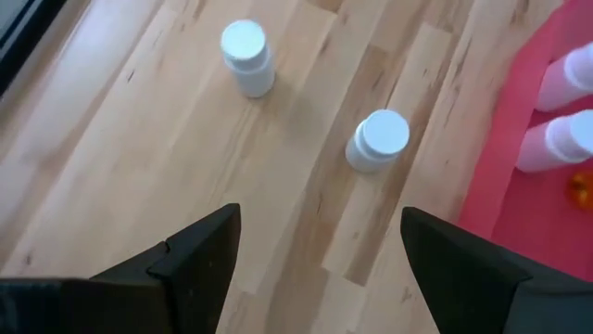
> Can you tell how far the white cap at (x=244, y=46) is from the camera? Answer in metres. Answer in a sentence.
The white cap at (x=244, y=46) has a depth from the camera of 0.237 metres.
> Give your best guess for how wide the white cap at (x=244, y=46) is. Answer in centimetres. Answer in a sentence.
The real width of the white cap at (x=244, y=46) is roughly 3.6 centimetres.
